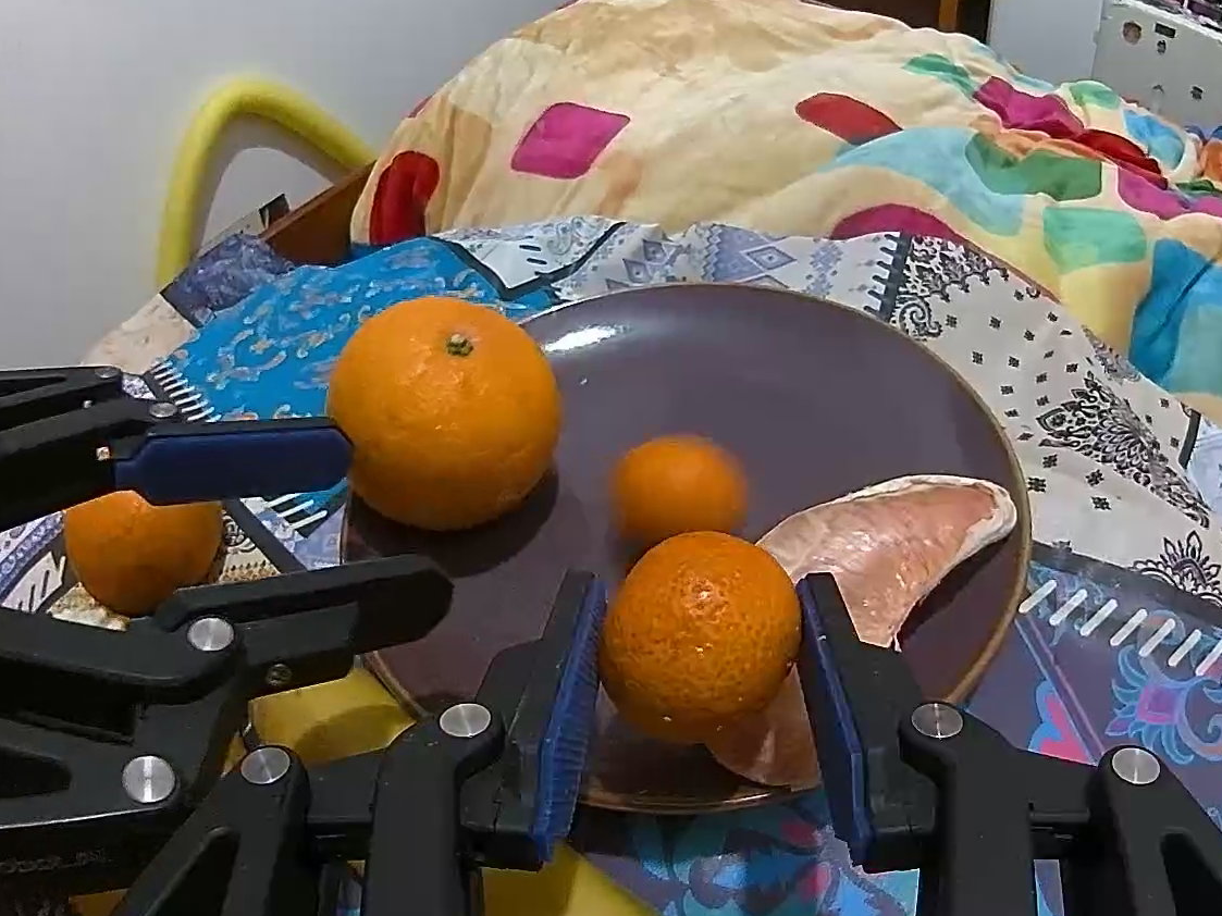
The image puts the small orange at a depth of 10 cm.
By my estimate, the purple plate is 23 cm from the camera.
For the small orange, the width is 3 cm.
